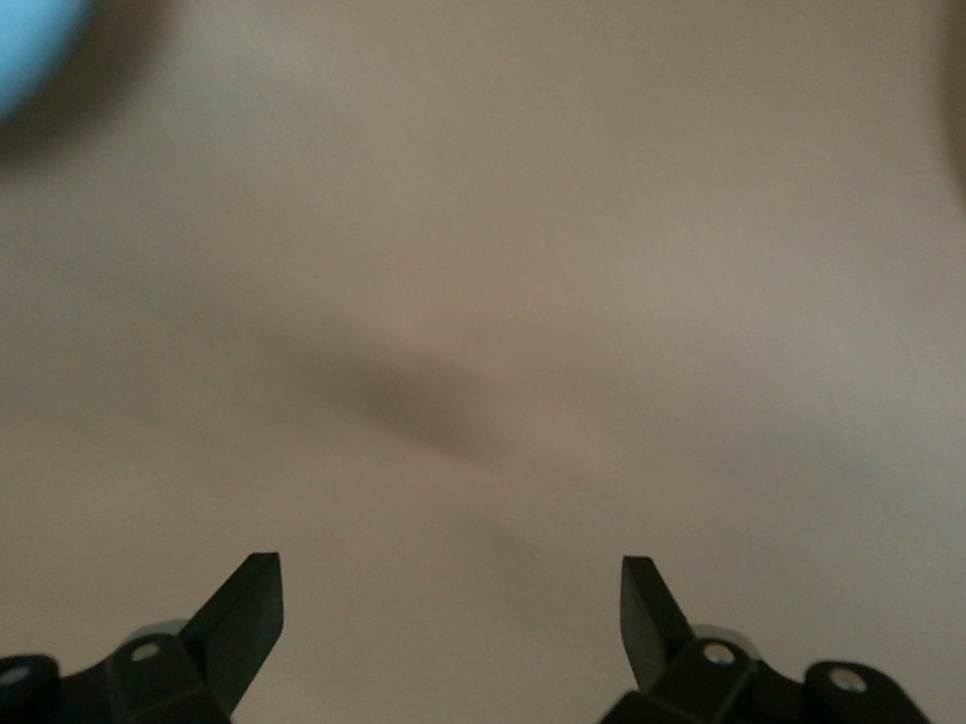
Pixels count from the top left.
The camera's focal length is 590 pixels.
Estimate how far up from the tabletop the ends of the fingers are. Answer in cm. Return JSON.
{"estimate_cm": 7.4}
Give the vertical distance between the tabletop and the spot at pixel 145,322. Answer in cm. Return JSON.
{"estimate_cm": 0.0}
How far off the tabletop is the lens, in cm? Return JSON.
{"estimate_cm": 22.0}
